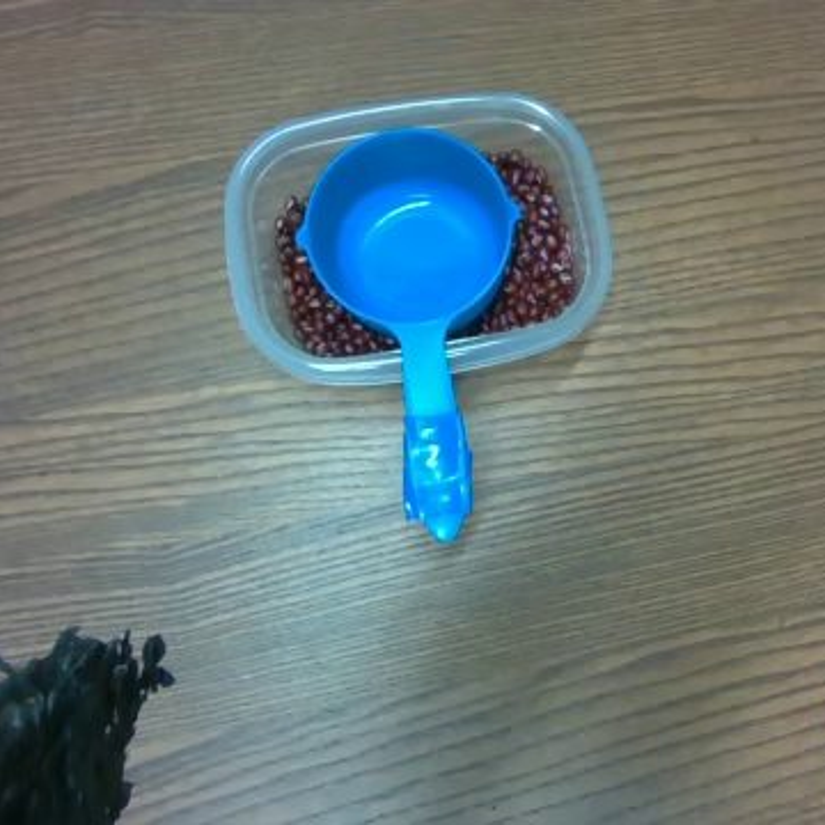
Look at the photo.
Relative to the gripper, how far over to the left or right is the blue scoop, in mm?
left 49 mm
Given the gripper's current pointing direction, how far ahead of the fingertips is the blue scoop, in mm?
285 mm
How far off are the gripper fingertips from the bowl at (503,122), in mm?
292 mm
